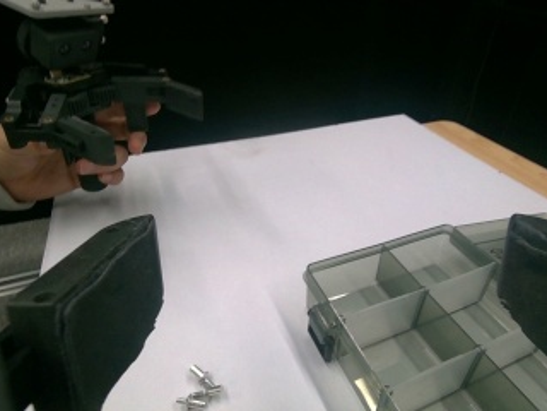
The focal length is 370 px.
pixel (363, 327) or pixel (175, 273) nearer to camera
Pretty sure it's pixel (363, 327).

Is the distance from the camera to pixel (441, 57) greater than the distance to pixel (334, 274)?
Yes.

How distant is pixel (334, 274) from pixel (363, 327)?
Around 1.9in.

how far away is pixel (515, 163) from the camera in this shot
Somewhere near 19.4in.

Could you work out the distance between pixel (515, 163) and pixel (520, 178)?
Best guess: 1.9in.

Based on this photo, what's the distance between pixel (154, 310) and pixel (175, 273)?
They're about 9.3in apart.

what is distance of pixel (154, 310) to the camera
Close to 3.3in.

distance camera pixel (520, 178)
Estimated at 17.9in.

